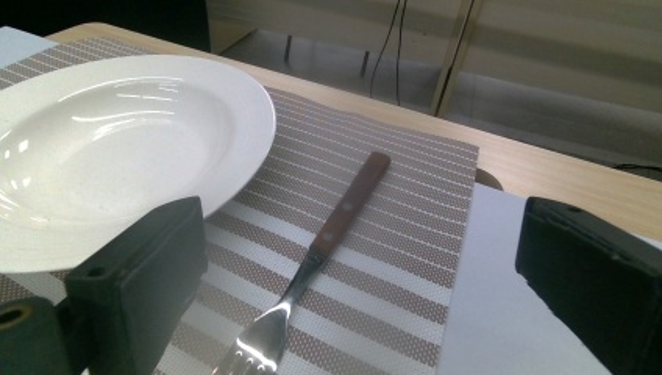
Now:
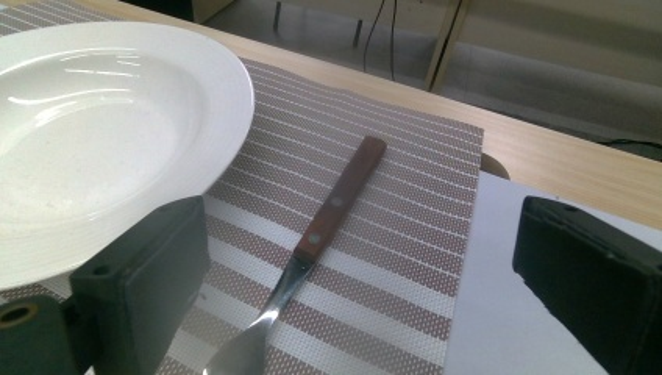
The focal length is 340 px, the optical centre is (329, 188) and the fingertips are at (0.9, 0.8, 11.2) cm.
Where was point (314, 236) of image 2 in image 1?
[326, 236]
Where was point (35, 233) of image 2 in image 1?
[89, 229]
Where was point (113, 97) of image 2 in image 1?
[155, 118]
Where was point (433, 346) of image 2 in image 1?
[432, 328]
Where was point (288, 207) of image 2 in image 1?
[304, 211]
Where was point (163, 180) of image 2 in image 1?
[195, 188]
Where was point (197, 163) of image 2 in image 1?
[228, 172]
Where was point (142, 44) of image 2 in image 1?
[180, 74]
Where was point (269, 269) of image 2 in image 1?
[288, 263]
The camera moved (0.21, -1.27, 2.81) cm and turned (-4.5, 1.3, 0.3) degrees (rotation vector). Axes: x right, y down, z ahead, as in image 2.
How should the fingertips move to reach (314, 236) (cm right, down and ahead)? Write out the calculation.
Match in image 1: (326, 236)
Lens distortion: small
Without the rotation = (326, 236) rotated by (4.5, -1.3, -0.3) degrees = (319, 209)
Disparity in y = 209 − 236 = -27 px
Pixels from centre = 209 − 188 = 21 px
Depth = (focal length × move down − pixels from centre × move ahead) ÷ disparity = (340 × (-1.27) − 21 × 2.81) ÷ (-27) = (-431.8 − 59.01) ÷ (-27) = -490.81 ÷ (-27) = 18.2 cm
Right of the camera = (x − centre x) × depth ÷ focal length = (314 − 329) × 18.2 ÷ 340 = -0.8 cm
Down from the camera = (y − centre y) × depth ÷ focal length = (236 − 188) × 18.2 ÷ 340 = 2.6 cm
Offset = (right, down, depth) − fingertips = (-0.8, 2.6, 18.2) − (0.9, 0.8, 11.2) = (-1.7, 1.8, 7.0) cm
If I closed now, would that point be between the fingertips? no
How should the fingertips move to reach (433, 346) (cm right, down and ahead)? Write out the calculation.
Match in image 1: (432, 328)
Lens distortion: small
Without the rotation = (432, 328) rotated by (4.5, -1.3, -0.3) degrees = (421, 296)
Disparity in y = 296 − 346 = -50 px
Pixels from centre = 296 − 188 = 108 px
Depth = (focal length × move down − pixels from centre × move ahead) ÷ disparity = (340 × (-1.27) − 108 × 2.81) ÷ (-50) = (-431.8 − 303.48) ÷ (-50) = -735.28 ÷ (-50) = 14.7 cm
Right of the camera = (x − centre x) × depth ÷ focal length = (433 − 329) × 14.7 ÷ 340 = 4.5 cm
Down from the camera = (y − centre y) × depth ÷ focal length = (346 − 188) × 14.7 ÷ 340 = 6.8 cm
Offset = (right, down, depth) − fingertips = (4.5, 6.8, 14.7) − (0.9, 0.8, 11.2) = (3.6, 6.0, 3.5) cm
If I closed now, would that point be between the fingertips? no
